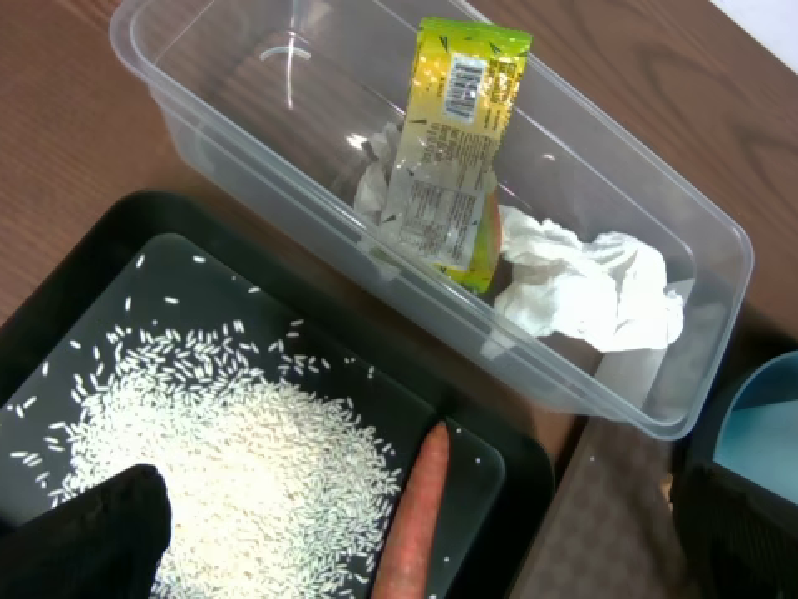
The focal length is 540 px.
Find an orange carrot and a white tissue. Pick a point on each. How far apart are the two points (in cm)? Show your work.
Orange carrot: at (404, 539), depth ≈ 28.4 cm
White tissue: at (586, 292), depth ≈ 30.6 cm
Offset in the image plane ≈ 16.6 cm
Depth offset = 30.6 - 28.4 = 2.2 cm
Straight-line distance = √(offset in the image plane² + depth offset²) = √(16.6² + 2.2²) = 16.7 cm
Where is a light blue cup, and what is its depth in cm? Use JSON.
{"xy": [777, 455], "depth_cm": 31.2}
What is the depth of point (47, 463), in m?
0.259
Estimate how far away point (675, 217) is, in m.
0.311
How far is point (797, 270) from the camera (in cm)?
44.0
